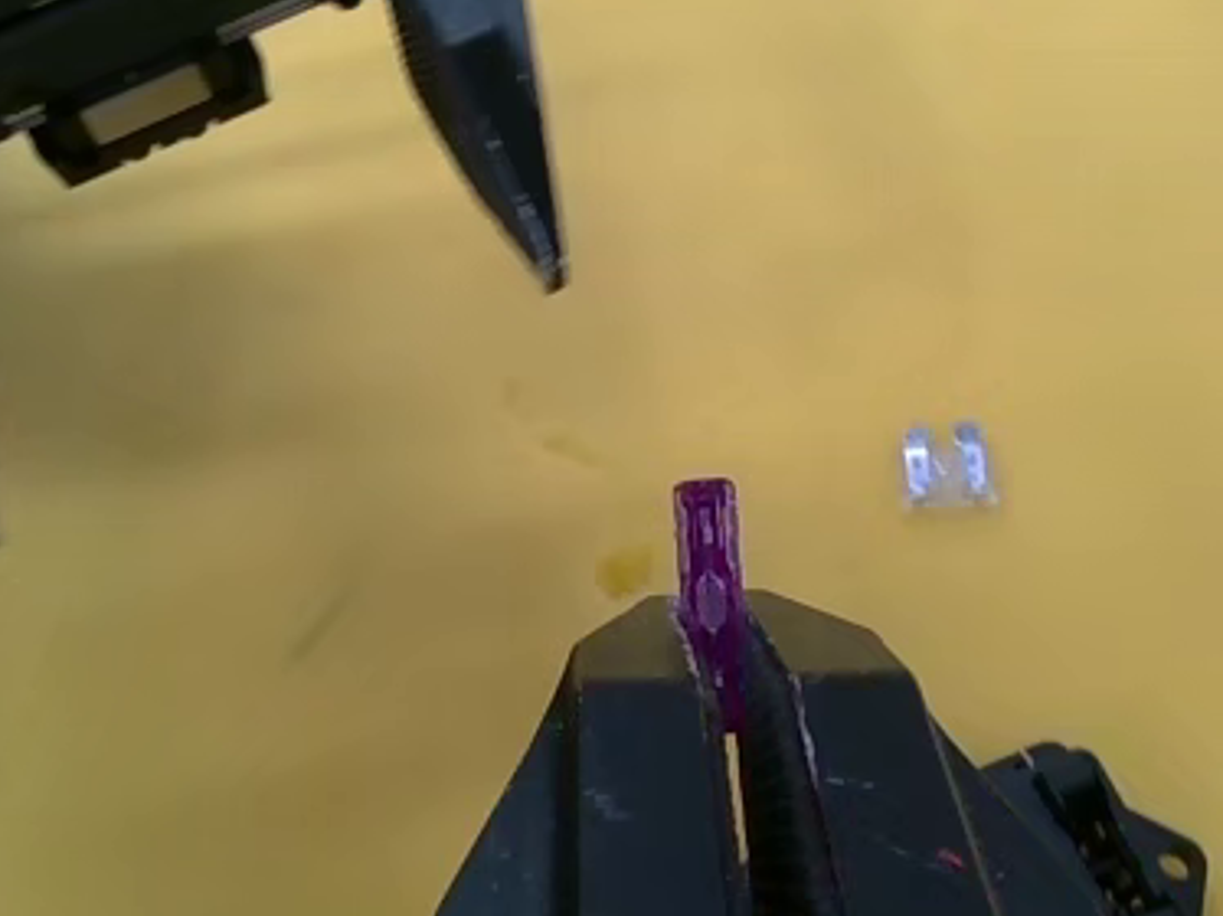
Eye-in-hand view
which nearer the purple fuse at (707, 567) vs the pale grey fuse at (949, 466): the purple fuse
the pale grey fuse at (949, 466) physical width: 1.7 centimetres
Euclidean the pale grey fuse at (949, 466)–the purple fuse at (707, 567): 16.8 centimetres
